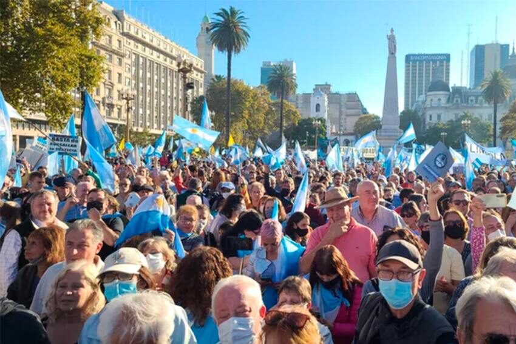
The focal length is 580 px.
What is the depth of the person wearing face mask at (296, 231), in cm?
603.1
